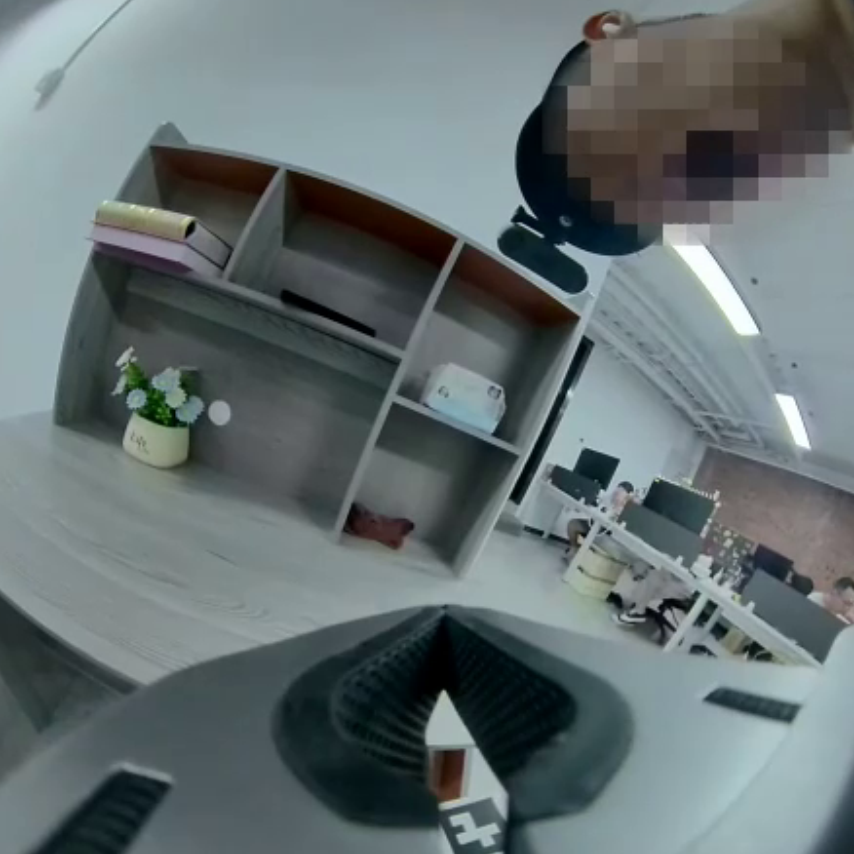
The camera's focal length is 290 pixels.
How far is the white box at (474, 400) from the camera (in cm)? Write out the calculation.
Actual size ≈ 14.4 cm
Opposite edges: (428, 380), (503, 413)
Size in pixels = √((503 − 428)² + (413 − 380)²) = 82 px
Distance = focal length × actual size ÷ size in pixels = 290 × 14.4 ÷ 82 = 50.9 cm
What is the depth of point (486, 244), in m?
0.492
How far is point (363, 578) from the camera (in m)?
0.426
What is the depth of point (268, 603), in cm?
29.4
